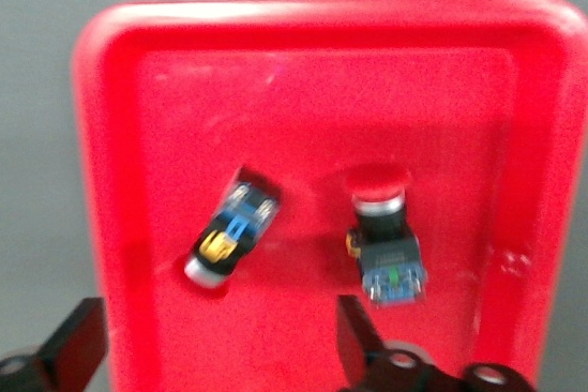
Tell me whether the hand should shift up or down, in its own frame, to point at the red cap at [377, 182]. Up.
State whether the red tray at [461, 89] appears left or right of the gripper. Right.
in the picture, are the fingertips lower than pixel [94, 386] No.
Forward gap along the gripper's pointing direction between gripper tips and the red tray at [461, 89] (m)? 0.080 metres.
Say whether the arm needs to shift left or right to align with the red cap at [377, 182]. Right.
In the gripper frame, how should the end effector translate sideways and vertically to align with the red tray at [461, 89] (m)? Right by 0.131 metres, up by 0.101 metres.
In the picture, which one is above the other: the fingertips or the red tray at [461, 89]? The red tray at [461, 89].
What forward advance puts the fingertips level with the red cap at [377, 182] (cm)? 9.4 centimetres.
